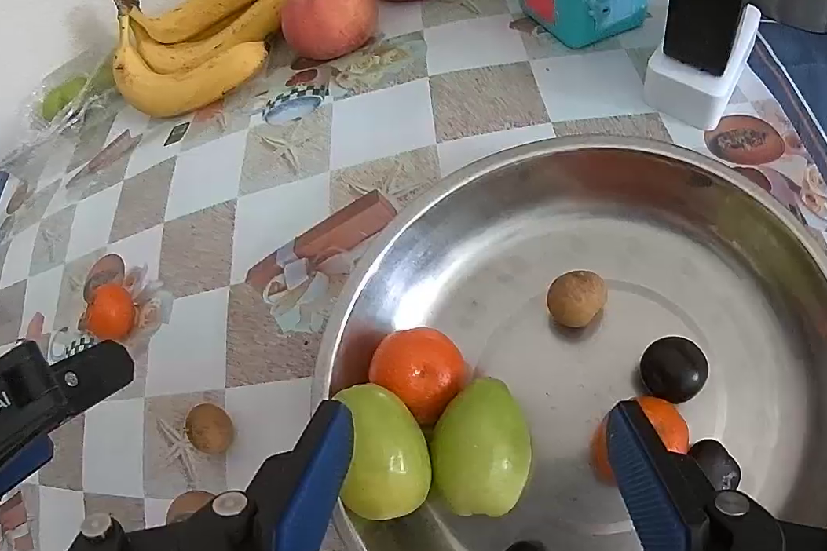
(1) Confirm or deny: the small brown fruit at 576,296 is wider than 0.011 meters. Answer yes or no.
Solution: Yes
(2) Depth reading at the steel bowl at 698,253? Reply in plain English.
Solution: In this image, the depth of the steel bowl at 698,253 is roughly 0.214 meters.
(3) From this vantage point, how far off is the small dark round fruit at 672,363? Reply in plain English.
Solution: The distance between the lens and the small dark round fruit at 672,363 is 0.178 meters.
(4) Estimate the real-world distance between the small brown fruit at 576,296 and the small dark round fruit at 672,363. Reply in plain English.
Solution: The real-world distance between the small brown fruit at 576,296 and the small dark round fruit at 672,363 is approximately 0.049 meters.
